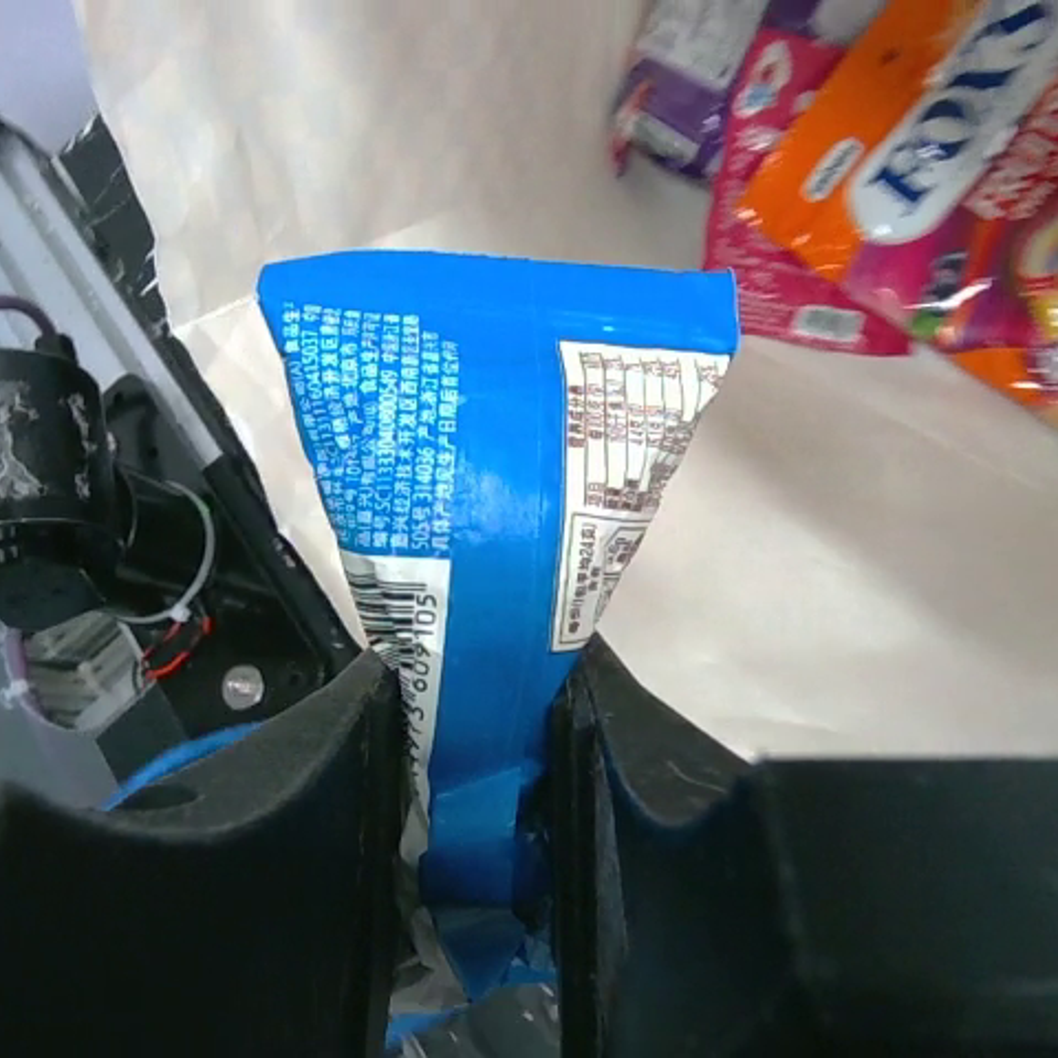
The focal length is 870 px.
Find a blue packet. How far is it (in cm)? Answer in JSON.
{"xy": [492, 441], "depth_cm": 10.2}
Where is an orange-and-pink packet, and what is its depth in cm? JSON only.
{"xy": [953, 155], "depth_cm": 29.6}
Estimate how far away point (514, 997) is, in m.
0.317
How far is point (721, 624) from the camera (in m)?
0.325
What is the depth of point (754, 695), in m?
0.316
